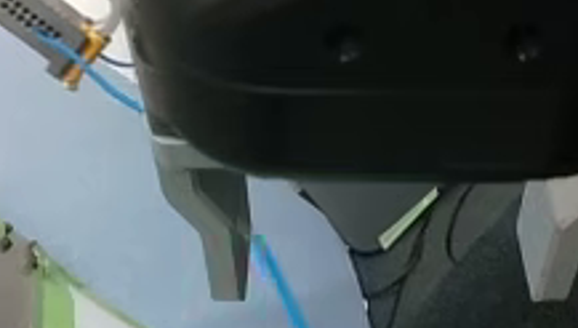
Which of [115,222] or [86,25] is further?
[115,222]

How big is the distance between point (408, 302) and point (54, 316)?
2.007ft

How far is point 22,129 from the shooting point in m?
0.958

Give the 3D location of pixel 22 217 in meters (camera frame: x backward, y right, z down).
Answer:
(-0.833, -0.269, 0.055)

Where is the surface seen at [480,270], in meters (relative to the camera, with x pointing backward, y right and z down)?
(-0.829, 0.200, 0.111)

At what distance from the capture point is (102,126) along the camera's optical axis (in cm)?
107.7

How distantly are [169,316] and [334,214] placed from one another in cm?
53.9

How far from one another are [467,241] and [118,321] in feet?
1.820

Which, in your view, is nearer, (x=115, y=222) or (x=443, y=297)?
(x=443, y=297)

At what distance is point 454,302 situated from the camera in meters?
0.820

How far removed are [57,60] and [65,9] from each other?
0.023 meters

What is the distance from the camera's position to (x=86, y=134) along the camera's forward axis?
103.6 centimetres

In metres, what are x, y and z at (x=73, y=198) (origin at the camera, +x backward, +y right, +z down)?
(-0.923, -0.242, 0.040)

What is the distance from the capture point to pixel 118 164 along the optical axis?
103.9 cm

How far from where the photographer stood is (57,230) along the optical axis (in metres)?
0.853

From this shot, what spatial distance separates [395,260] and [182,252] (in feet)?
1.316

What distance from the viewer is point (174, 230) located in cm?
101.2

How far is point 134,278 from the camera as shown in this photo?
0.886 metres

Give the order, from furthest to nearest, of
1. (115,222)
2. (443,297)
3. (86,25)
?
(115,222)
(443,297)
(86,25)

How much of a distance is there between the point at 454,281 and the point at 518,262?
0.085 metres

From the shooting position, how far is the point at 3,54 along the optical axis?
1.054m

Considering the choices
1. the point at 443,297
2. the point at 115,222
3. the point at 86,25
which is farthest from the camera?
the point at 115,222
